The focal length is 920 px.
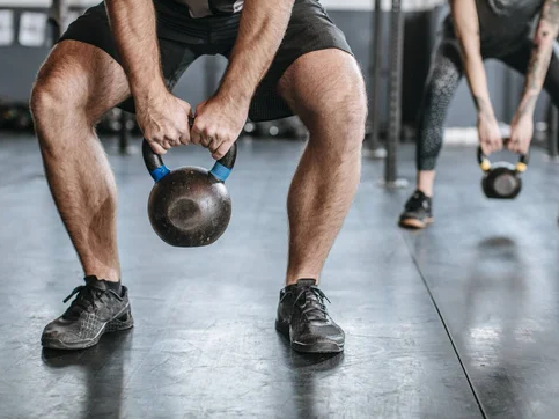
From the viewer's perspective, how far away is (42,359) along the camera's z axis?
152 cm

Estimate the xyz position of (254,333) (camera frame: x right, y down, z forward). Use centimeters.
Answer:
(-5, 23, 168)

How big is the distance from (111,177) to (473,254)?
1.18m

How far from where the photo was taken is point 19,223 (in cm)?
294

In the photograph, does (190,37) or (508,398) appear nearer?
(508,398)

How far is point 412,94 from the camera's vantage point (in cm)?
724

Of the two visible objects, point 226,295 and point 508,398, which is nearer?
point 508,398

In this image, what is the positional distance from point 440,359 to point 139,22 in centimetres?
74

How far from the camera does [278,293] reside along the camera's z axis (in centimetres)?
202

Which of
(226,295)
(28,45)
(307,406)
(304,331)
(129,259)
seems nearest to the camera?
(307,406)

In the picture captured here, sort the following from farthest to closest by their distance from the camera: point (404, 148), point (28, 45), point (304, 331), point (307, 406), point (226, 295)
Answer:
point (28, 45)
point (404, 148)
point (226, 295)
point (304, 331)
point (307, 406)

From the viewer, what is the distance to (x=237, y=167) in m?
4.76

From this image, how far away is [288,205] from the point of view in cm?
174

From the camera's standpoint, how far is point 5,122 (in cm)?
738

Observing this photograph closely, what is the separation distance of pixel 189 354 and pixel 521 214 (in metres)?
1.96

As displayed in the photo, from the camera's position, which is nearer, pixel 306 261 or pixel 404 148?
pixel 306 261

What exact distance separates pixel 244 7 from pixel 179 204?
1.13 ft

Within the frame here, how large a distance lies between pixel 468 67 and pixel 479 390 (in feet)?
5.34

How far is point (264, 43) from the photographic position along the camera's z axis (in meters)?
1.52

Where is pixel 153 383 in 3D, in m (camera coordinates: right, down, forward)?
(-0.19, 0.26, 1.39)

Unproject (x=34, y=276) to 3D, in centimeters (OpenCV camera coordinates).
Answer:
(-57, 15, 217)

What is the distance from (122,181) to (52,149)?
2.50 metres

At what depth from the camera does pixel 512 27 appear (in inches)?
112
